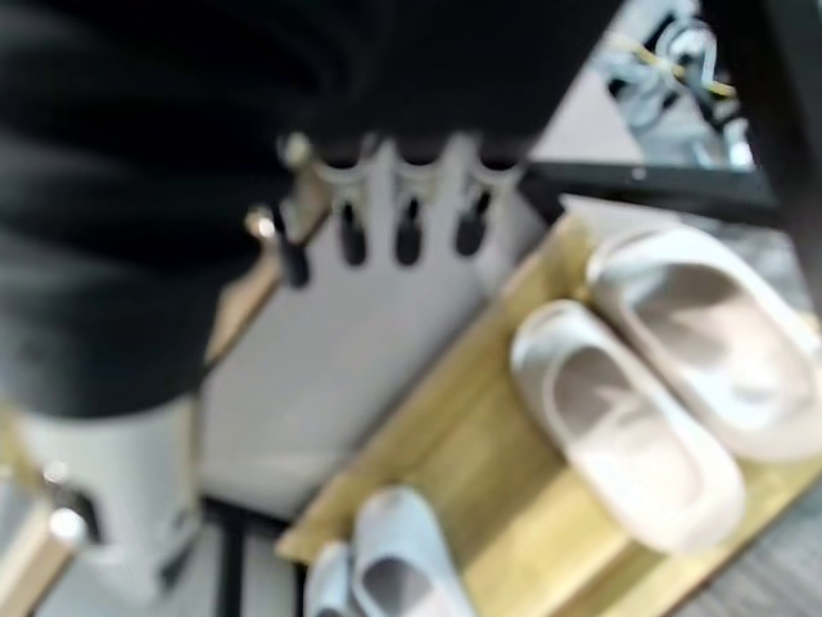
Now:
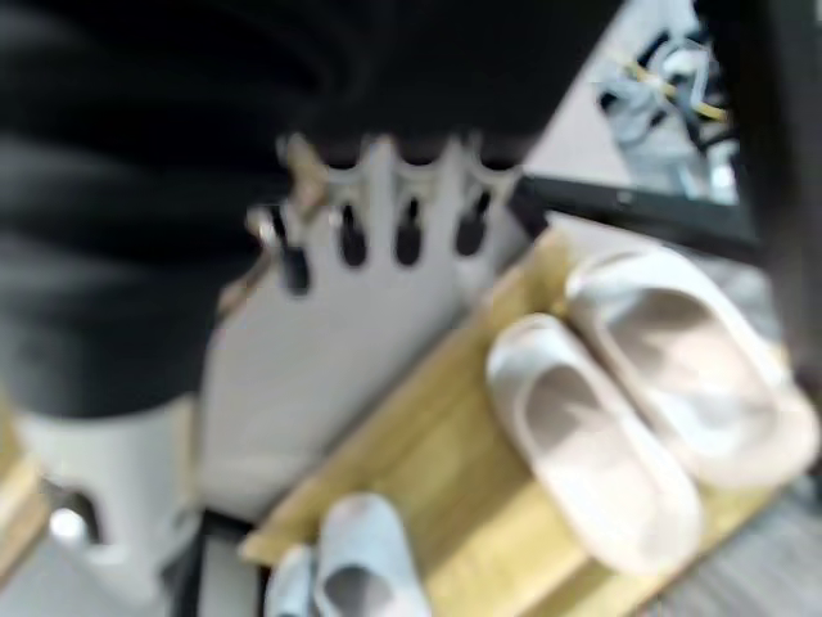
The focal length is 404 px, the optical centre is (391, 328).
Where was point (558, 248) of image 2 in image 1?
[576, 232]
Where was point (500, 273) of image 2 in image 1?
[518, 261]
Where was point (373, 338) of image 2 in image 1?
[395, 334]
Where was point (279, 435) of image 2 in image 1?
[309, 434]
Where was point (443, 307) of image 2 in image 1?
[463, 299]
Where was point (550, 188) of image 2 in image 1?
[563, 172]
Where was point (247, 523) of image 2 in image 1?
[282, 521]
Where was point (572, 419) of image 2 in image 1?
[602, 402]
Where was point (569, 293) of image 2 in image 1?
[590, 276]
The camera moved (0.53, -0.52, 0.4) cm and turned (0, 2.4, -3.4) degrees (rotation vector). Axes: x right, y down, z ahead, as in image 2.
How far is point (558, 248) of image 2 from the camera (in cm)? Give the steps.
In image 1: (576, 232)
Lens distortion: small
With the camera's turn undone = (576, 232) rotated by (0, -2.4, 3.4) degrees = (561, 244)
Shift in y = 244 - 248 = -4 px, too small to triangulate
Depth by eye ≈ 42.5 cm
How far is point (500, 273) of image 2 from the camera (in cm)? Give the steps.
In image 1: (518, 261)
Lens distortion: small
With the camera's turn undone = (518, 261) rotated by (0, -2.4, 3.4) degrees = (503, 269)
Shift in y = 269 - 273 = -4 px, too small to triangulate
Depth by eye ≈ 47.3 cm
